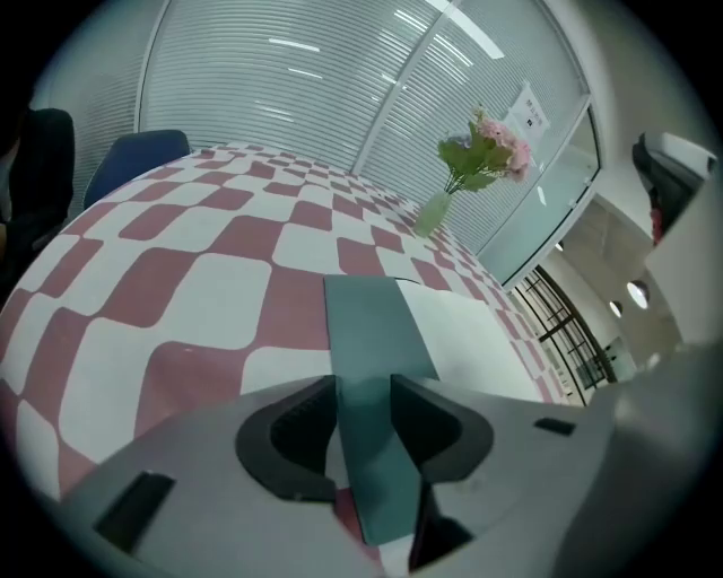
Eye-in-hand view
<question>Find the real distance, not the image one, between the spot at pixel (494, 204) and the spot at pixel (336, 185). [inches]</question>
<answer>Around 41.5 inches, point to point.</answer>
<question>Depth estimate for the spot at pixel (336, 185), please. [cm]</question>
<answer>The camera is 44.6 centimetres from the spot at pixel (336, 185).</answer>
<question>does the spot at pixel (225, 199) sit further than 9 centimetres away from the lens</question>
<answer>Yes.</answer>
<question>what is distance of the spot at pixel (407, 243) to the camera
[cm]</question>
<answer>34.3 centimetres from the camera.</answer>
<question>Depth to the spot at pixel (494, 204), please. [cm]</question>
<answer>86.9 centimetres.</answer>
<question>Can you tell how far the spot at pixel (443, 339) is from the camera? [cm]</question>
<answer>It's 16.6 centimetres away.</answer>
